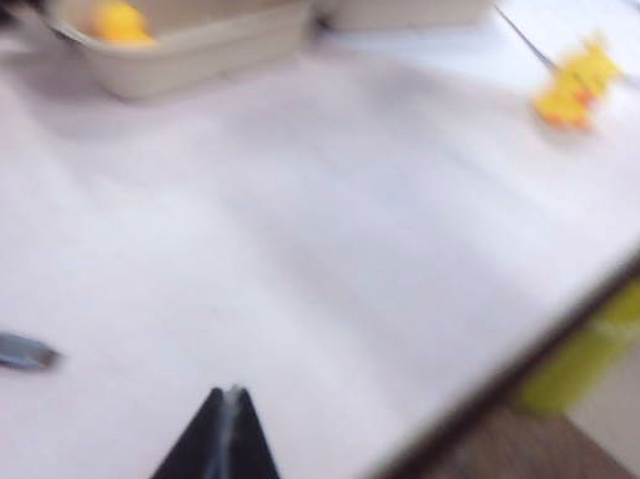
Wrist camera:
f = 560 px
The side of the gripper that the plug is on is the left.
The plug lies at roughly 21.9 centimeters from the camera.
